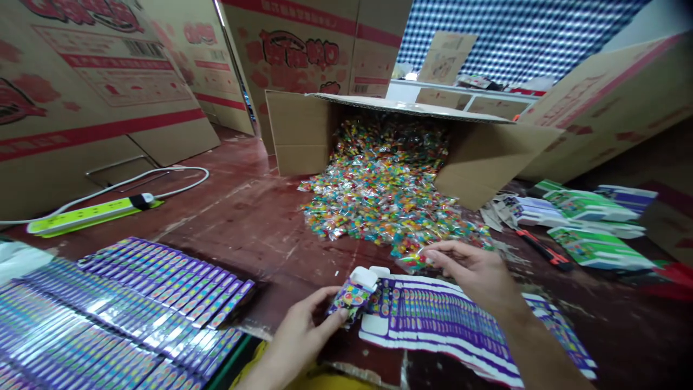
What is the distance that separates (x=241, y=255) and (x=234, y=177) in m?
0.404

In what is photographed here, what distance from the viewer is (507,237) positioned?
20.52 inches

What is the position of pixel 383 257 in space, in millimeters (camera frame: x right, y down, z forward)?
(80, 205, 415)

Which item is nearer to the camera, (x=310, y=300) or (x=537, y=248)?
(x=310, y=300)

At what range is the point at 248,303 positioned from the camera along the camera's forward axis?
12.04 inches

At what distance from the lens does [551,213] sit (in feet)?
1.808

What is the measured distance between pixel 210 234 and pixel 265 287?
22.6 centimetres

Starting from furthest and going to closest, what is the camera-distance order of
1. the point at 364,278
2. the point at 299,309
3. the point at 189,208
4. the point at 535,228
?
the point at 535,228, the point at 189,208, the point at 364,278, the point at 299,309

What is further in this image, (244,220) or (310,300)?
(244,220)

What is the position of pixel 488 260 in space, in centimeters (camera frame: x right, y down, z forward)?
(17.4, 11.1, 21.4)

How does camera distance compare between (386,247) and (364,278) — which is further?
(386,247)

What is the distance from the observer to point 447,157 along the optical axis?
561mm

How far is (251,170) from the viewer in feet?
2.238

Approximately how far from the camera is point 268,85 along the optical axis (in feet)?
1.894

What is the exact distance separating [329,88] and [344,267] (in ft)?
2.885

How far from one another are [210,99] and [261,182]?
2.619 ft

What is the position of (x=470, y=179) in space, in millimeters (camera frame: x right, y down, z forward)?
(357, -58, 504)

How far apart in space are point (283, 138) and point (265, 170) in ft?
0.881

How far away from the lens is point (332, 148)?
61.7 cm

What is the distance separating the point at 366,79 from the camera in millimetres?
814

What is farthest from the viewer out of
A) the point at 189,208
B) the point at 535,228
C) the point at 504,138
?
the point at 535,228

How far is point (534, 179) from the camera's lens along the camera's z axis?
2.546 feet

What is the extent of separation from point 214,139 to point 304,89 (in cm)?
50.4
